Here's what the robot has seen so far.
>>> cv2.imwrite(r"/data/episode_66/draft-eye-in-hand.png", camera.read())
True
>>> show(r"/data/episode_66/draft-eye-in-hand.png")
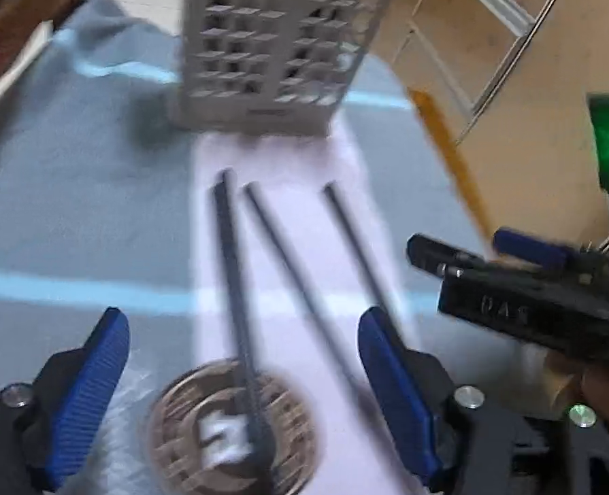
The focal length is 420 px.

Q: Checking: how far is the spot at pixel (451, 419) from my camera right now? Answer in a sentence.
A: It's roughly 3.1 in from the lens.
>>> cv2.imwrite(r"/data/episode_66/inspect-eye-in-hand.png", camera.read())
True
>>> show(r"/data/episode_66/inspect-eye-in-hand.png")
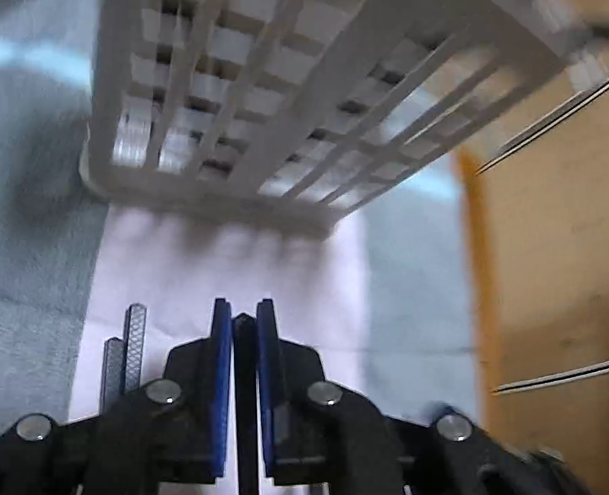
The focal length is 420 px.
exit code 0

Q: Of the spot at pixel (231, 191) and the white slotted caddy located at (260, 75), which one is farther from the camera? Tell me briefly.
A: Probably the spot at pixel (231, 191).
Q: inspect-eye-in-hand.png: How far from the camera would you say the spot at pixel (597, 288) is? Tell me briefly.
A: Approximately 19.5 in.
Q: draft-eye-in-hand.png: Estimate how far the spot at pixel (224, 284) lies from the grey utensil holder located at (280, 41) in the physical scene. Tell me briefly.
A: Estimated: 6.4 in.
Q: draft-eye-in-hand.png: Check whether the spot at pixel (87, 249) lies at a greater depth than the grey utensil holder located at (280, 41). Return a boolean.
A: false
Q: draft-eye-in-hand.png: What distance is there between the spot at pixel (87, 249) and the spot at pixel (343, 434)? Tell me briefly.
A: About 6.9 in, straight-line.
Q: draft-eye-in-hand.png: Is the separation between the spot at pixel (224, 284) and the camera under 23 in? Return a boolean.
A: true
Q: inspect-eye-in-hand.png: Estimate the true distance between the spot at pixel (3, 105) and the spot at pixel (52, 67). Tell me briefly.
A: Around 1.3 in.
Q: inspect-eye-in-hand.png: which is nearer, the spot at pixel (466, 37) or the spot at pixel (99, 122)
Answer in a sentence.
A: That would be the spot at pixel (466, 37).
